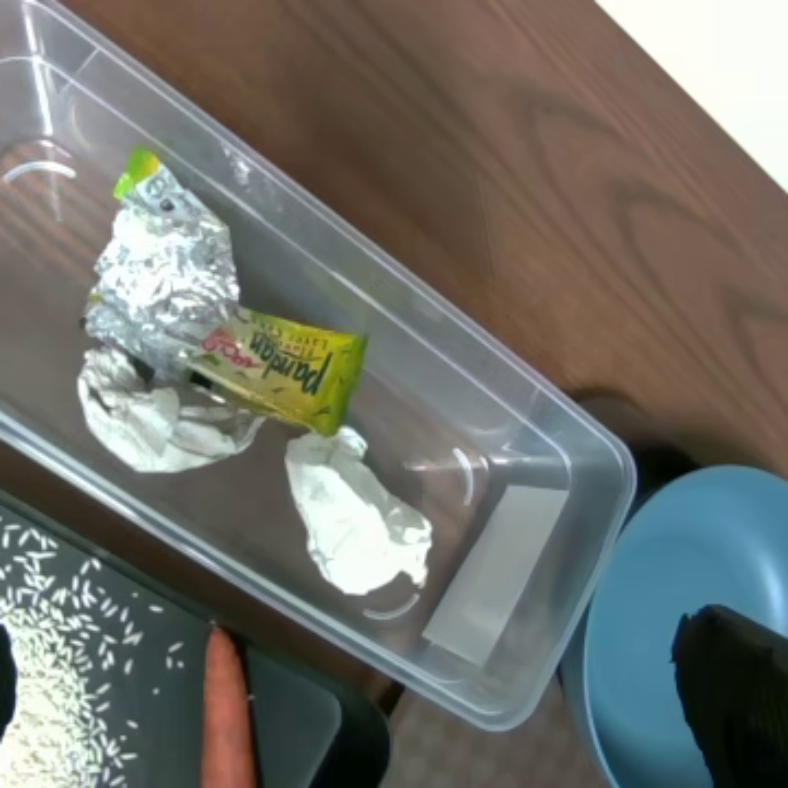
[request] Distance between end-effector fingertips and the yellow-green wrapper seen at (287, 364) (m)?
[reply] 0.233 meters
[request] What's the along-axis gap between the gripper tips and the blue plate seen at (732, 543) (m)?
[reply] 0.280 meters
[request] In this picture, the blue plate is left of the gripper or right?
[reply] Right
